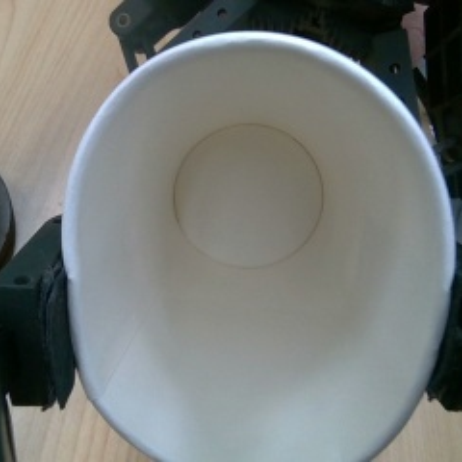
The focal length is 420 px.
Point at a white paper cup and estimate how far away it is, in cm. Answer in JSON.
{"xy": [260, 256], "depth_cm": 13.2}
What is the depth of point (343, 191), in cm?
9.9
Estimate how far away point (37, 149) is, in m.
0.26
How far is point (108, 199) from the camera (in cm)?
8.3
